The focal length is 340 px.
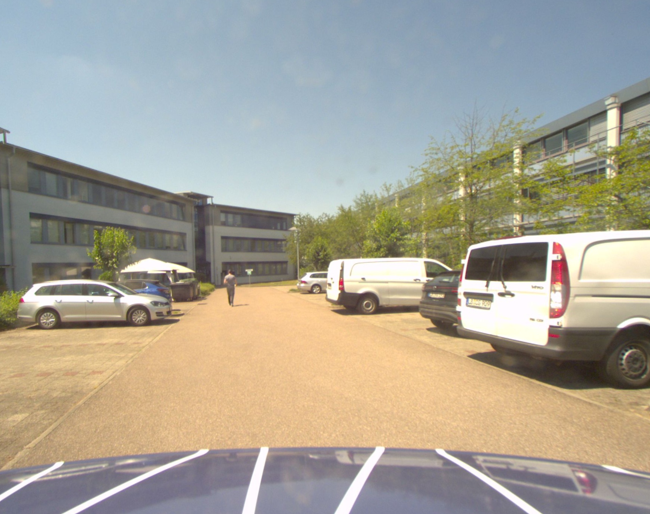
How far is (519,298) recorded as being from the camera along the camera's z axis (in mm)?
4835

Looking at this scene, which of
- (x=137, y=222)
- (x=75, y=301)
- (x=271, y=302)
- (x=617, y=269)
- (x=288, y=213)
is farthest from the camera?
(x=288, y=213)

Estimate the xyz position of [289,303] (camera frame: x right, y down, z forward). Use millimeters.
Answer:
(-1919, 2334, 17071)

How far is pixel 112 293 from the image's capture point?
31.0 feet

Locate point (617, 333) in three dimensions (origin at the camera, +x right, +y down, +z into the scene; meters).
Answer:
(3.21, 0.88, 4.48)

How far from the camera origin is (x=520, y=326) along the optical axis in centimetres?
480

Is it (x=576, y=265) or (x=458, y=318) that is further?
(x=458, y=318)

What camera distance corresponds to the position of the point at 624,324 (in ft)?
14.8

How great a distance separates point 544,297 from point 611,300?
2.16 feet

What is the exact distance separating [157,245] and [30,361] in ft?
89.1

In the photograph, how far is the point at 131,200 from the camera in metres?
27.8

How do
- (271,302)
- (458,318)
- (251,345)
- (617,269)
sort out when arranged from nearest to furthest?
1. (617,269)
2. (458,318)
3. (251,345)
4. (271,302)

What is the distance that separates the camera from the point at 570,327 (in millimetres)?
4367

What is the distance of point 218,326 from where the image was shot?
10.1 metres

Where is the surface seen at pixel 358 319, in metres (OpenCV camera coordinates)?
(0.96, 2.03, 11.24)

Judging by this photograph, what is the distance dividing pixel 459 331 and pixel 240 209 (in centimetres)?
4061

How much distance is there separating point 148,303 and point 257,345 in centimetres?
460

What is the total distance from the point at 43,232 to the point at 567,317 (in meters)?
26.3

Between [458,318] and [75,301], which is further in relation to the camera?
[75,301]

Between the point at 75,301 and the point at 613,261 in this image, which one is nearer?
the point at 613,261

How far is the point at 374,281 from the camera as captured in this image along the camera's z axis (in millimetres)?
11686

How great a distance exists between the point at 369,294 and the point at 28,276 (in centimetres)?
2104

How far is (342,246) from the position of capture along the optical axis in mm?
38144
